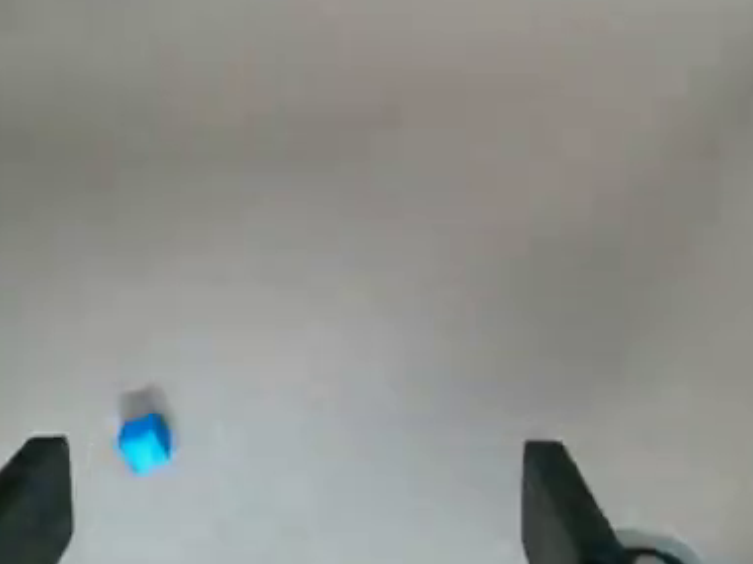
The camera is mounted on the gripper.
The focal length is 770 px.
Project the fingertip-to-blue cube at column 143, row 442 vector onto the approach axis: how long is it?
21.9 centimeters
What lateral offset separates the blue cube at column 143, row 442 from the gripper's fingertips?
left: 9.6 centimeters
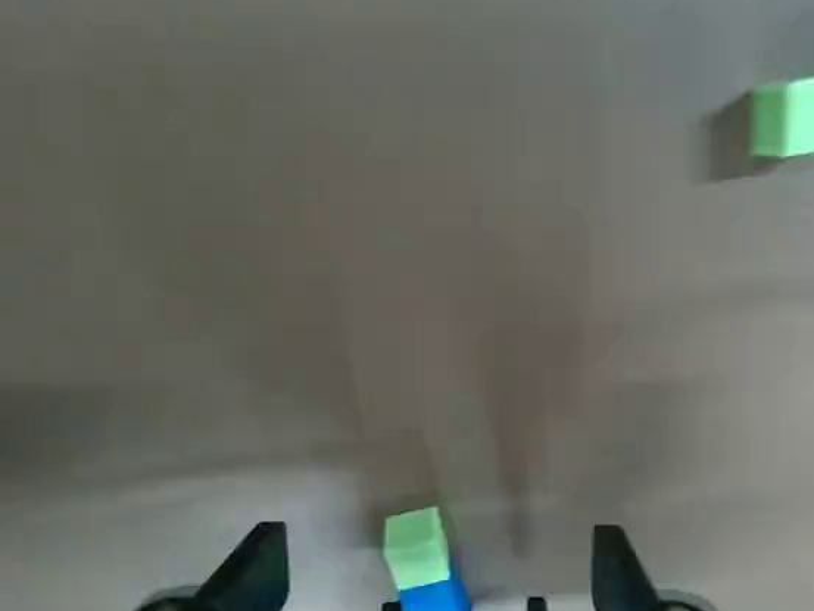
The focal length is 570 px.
Project the fingertip-to-green cube at column 804, row 114 vector onto the approach axis: how long is it?
2.4 centimeters
What lateral offset separates the green cube at column 804, row 114 from the gripper's fingertips?
right: 10.3 centimeters
